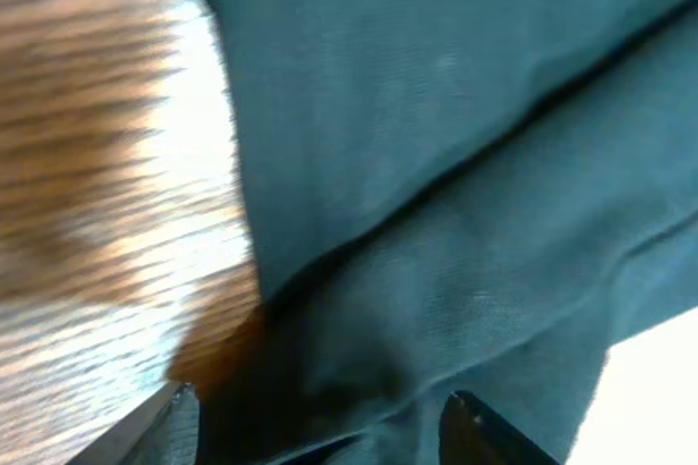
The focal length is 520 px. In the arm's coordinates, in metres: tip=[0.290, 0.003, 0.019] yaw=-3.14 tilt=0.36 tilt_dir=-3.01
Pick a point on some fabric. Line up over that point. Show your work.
Fabric: pixel (531, 108)
Where the gripper would land: (280, 333)
Gap right in the picture ≈ 0.063 m
Gap up in the picture ≈ 0.048 m
Picture right, in the arm's axes = (cos(yaw), sin(yaw)) = (cos(-3.14), sin(-3.14)) = (-1.000, -0.002)
Picture up, in the arm's axes = (-sin(yaw), cos(yaw)) = (0.002, -1.000)
Move = gap right × picture right + gap up × picture up = 0.063 × (-1.000, -0.002) + 0.048 × (0.002, -1.000) = (-0.063, -0.048) m
New position = tip + move = (0.290, 0.003) + (-0.063, -0.048) = (0.227, -0.045) m
Distance to move = √((-0.063)² + (-0.048)²) = 0.079 m
Lined up before moving (within 0.02 m)? 0.079 ≥ 0.02, so no
